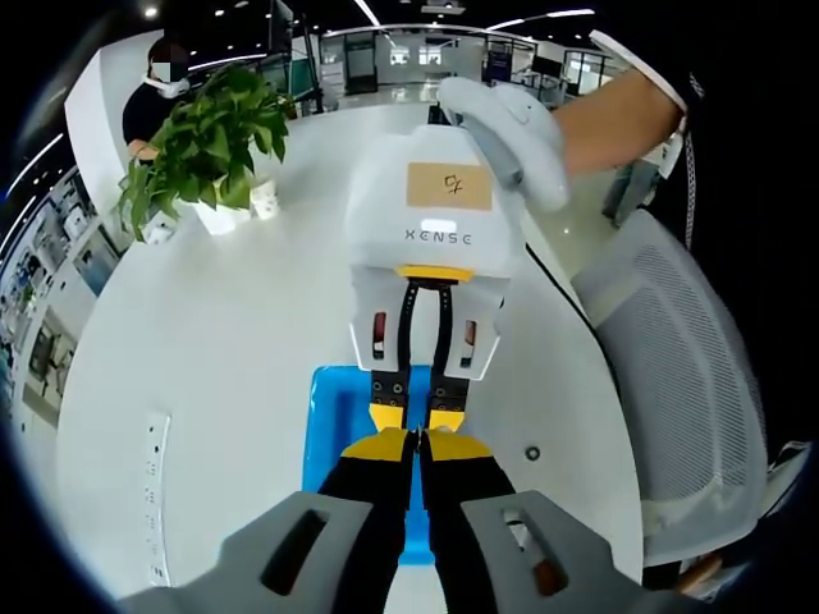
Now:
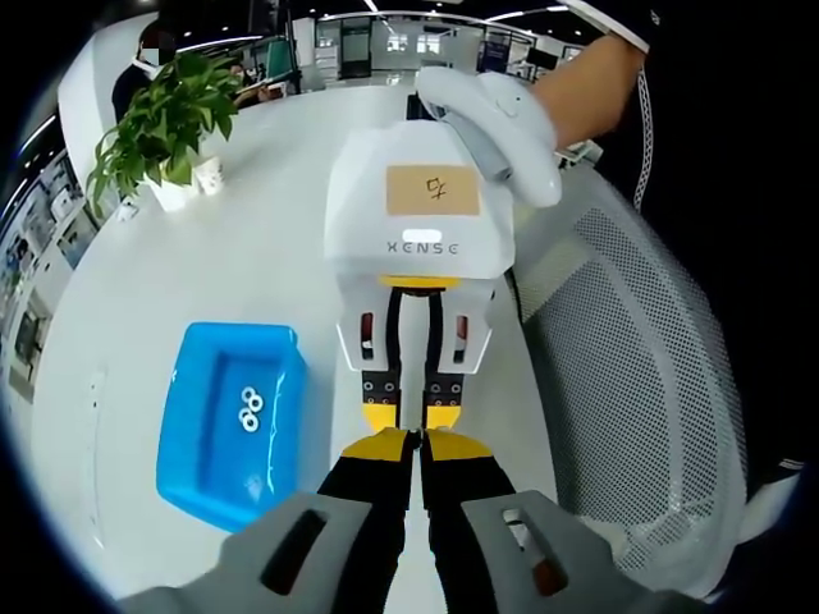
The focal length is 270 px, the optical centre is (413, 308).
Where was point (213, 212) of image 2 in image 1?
[276, 239]
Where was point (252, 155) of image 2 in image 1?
[300, 178]
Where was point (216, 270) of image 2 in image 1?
[304, 303]
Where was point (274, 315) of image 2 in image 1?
hidden
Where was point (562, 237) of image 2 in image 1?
[622, 269]
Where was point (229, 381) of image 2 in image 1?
[355, 419]
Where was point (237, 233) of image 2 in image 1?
[316, 263]
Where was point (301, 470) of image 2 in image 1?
hidden
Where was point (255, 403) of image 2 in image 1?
hidden
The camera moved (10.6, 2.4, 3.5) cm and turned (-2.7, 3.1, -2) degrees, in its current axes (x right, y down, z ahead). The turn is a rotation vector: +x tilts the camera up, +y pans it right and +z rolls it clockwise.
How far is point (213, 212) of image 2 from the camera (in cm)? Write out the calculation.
Same point in image 1: (276, 239)
Lens distortion: too large to triangulate
Estimated depth ~ 37.4 cm
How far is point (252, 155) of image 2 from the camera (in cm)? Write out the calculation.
Same point in image 1: (300, 178)
Lens distortion: too large to triangulate
Estimated depth ~ 52.2 cm
